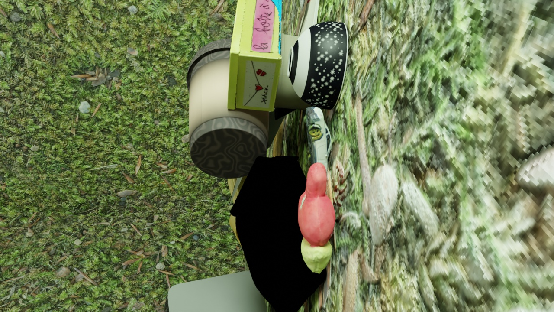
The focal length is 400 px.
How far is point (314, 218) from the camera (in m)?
0.473
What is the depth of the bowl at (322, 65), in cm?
55.5
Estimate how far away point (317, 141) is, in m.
0.537
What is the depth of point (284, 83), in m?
0.656
